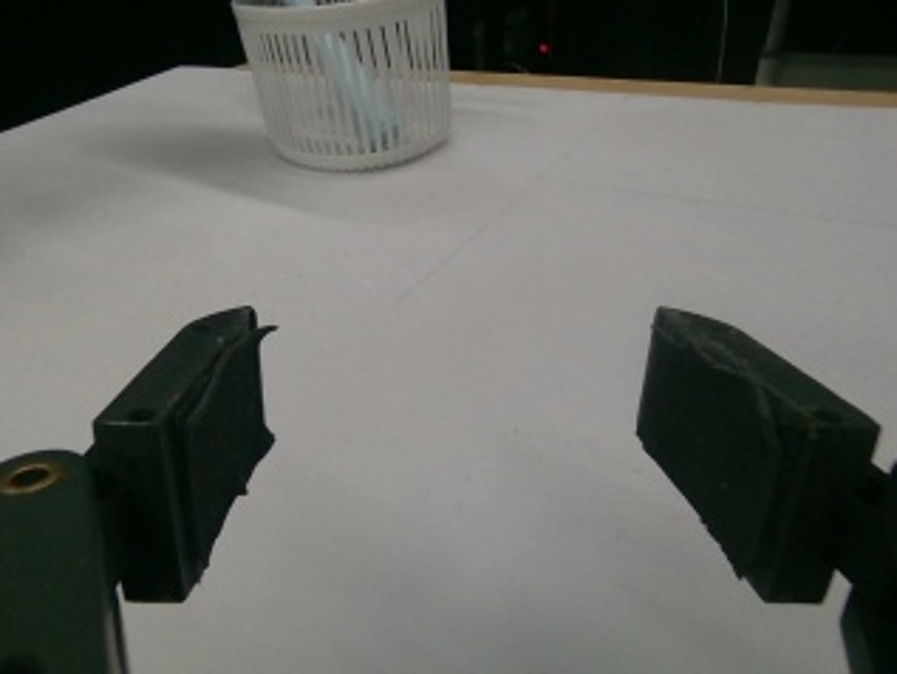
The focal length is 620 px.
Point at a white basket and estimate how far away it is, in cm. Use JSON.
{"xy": [343, 55], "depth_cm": 32.5}
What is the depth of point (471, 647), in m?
0.14
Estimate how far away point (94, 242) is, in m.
0.34
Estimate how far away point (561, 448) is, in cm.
18.4
